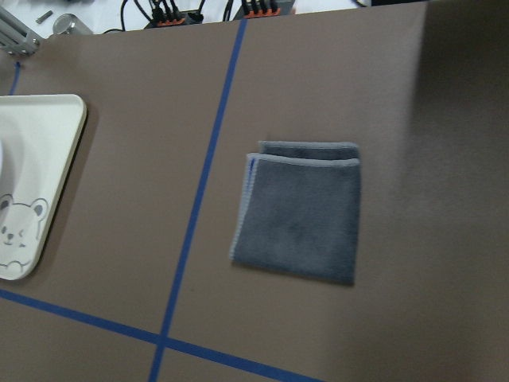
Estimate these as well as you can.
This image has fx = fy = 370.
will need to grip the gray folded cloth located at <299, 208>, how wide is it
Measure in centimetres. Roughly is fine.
12

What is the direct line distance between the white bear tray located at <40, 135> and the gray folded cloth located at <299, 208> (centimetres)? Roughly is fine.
42

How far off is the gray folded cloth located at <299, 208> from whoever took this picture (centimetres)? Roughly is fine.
37

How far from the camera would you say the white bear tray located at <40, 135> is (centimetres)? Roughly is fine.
55

